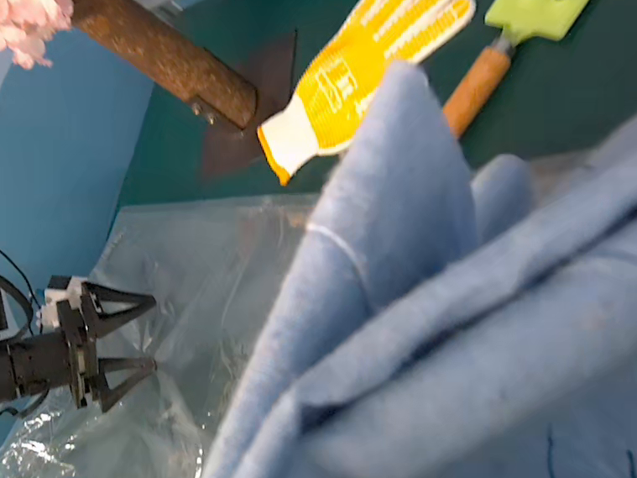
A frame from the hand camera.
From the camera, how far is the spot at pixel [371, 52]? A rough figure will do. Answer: approx. 0.58 meters
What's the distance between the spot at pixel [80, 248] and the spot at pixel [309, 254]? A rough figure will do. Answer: approx. 0.85 meters
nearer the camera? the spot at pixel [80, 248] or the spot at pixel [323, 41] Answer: the spot at pixel [323, 41]
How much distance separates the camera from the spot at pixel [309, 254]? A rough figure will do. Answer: approx. 0.09 meters
